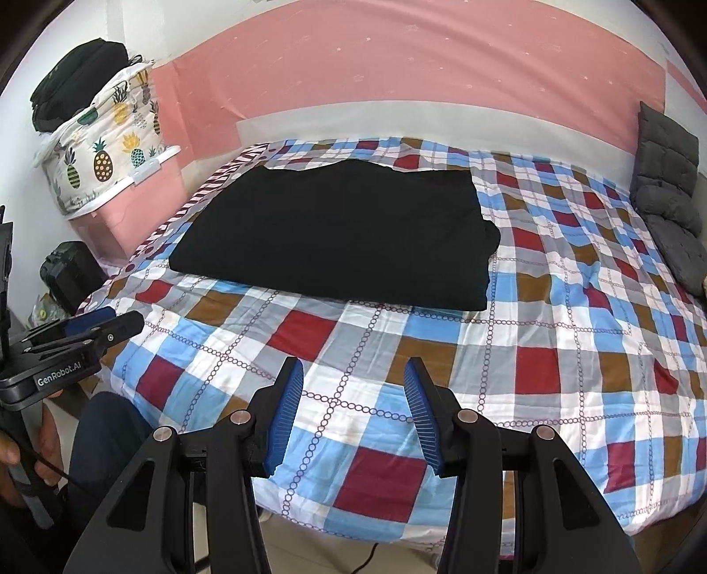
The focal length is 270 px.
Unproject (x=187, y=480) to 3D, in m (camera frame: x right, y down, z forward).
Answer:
(-0.051, 0.057, 0.058)

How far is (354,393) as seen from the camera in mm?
294

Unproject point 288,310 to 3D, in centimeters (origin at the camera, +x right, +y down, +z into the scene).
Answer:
(-9.1, 1.9, 38.9)

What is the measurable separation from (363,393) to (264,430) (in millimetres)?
235

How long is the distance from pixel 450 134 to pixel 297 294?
75.3 cm

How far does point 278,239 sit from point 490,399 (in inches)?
14.98

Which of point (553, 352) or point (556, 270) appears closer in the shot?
point (553, 352)

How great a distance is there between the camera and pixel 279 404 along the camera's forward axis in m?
0.085

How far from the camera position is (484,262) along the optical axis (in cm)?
34.7

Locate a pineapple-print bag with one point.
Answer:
(111, 154)

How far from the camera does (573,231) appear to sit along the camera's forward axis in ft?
1.545

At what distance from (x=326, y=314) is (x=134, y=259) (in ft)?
1.822

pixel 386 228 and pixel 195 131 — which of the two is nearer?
pixel 386 228

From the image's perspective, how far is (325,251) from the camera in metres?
0.394

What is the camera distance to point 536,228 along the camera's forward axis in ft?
1.586

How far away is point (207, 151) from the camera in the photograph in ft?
3.453

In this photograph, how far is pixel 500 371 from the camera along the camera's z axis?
289 millimetres
